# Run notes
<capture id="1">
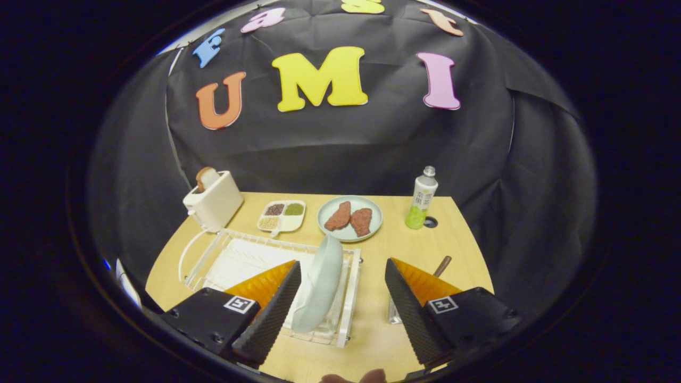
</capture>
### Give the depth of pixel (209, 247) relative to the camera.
roughly 35.5 cm

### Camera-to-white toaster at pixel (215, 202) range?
roughly 46.7 cm

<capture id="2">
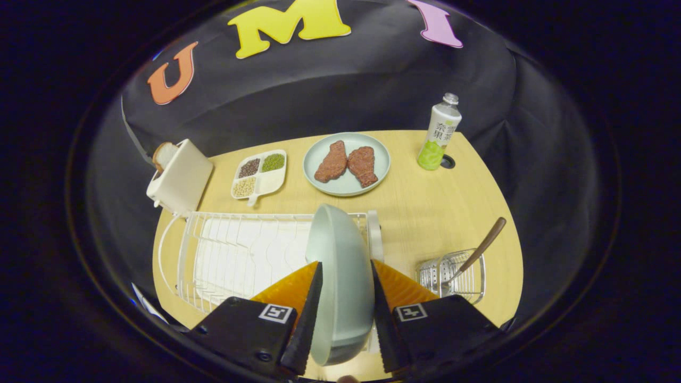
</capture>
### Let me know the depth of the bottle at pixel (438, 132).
roughly 27.3 cm

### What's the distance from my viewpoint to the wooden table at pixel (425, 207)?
roughly 32.5 cm

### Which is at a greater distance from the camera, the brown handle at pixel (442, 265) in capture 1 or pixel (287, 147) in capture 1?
pixel (287, 147) in capture 1

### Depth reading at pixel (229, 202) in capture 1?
roughly 54.1 cm

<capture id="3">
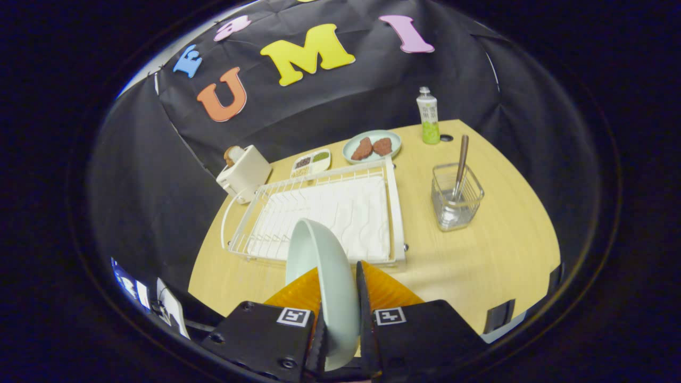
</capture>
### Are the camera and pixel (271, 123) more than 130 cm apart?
no

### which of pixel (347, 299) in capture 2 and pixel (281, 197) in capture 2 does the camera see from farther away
pixel (281, 197) in capture 2

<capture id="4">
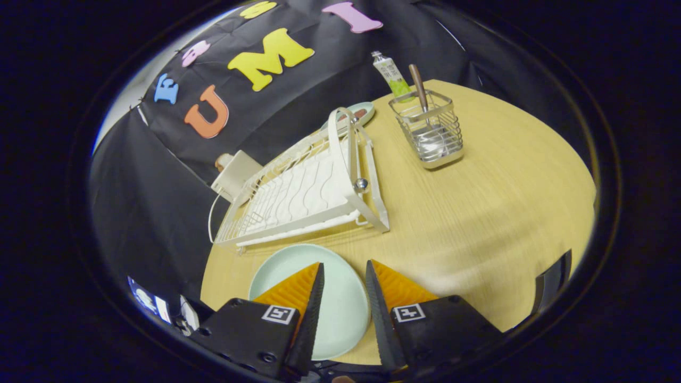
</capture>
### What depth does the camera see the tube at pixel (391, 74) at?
roughly 33.6 cm

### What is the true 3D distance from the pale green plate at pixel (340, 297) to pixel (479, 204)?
roughly 20.5 cm

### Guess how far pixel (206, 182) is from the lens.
roughly 91.6 cm

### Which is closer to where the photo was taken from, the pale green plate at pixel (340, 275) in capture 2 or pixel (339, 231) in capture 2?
the pale green plate at pixel (340, 275) in capture 2

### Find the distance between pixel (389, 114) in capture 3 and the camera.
roughly 69.4 cm

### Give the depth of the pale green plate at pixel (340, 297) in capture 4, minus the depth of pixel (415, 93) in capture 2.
-28.7 cm

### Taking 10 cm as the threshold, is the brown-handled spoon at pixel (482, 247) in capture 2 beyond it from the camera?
yes

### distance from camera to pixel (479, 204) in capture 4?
roughly 15.4 cm

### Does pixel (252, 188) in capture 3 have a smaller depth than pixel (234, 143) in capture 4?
yes

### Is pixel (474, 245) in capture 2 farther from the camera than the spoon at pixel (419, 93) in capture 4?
yes

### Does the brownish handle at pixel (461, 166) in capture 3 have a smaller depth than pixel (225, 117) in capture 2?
yes

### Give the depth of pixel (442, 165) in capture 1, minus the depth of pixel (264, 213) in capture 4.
26.5 cm

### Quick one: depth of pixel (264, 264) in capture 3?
roughly 37.0 cm

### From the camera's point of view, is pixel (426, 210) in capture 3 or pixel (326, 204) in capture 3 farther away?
pixel (326, 204) in capture 3

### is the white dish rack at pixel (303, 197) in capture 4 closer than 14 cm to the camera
no

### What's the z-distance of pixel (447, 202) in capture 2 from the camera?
roughly 32.6 cm

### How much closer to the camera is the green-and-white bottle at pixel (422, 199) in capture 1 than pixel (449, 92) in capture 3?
13.4 cm

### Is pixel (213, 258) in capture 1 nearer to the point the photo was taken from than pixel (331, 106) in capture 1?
yes

